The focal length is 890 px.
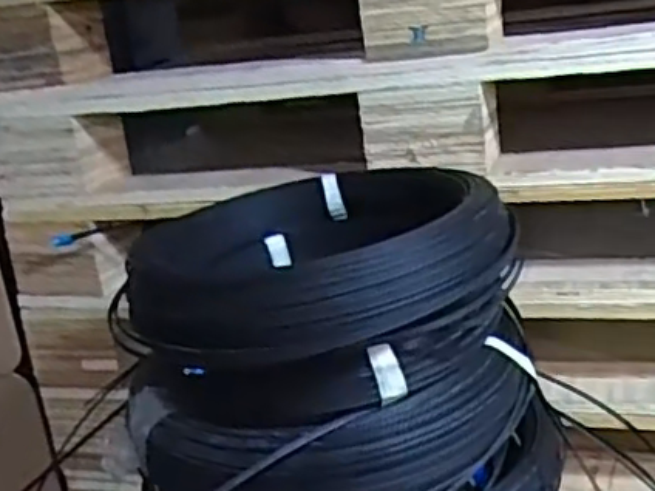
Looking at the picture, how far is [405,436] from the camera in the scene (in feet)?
2.101

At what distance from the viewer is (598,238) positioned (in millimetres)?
1053

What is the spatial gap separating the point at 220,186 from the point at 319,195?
0.210m

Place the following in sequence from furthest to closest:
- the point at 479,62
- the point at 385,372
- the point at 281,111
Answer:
the point at 281,111 > the point at 479,62 > the point at 385,372

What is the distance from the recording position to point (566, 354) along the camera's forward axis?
1.002 m

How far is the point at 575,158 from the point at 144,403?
491 millimetres

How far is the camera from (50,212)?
105.9cm

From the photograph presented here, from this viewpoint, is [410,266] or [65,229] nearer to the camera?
[410,266]

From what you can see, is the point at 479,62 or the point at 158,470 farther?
the point at 479,62

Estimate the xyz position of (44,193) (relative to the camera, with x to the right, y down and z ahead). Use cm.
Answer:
(-33.2, -6.1, 106.0)

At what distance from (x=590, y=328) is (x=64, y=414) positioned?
26.77 inches

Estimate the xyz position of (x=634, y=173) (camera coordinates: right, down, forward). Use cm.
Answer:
(28.9, -6.8, 82.7)

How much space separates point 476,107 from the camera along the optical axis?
0.860 metres

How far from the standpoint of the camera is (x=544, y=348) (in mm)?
1009

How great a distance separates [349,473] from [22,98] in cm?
66.7

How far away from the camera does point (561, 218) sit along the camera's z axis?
105.4cm

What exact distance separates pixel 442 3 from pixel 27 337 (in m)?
0.664

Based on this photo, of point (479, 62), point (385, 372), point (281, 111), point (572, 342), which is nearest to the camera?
point (385, 372)

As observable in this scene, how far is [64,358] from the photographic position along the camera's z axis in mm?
1144

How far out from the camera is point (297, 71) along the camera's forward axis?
0.926 m

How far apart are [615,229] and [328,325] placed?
54.7cm

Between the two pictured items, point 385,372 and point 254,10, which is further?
point 254,10

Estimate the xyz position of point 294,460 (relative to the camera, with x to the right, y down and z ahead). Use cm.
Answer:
(-2.2, 14.6, 60.5)
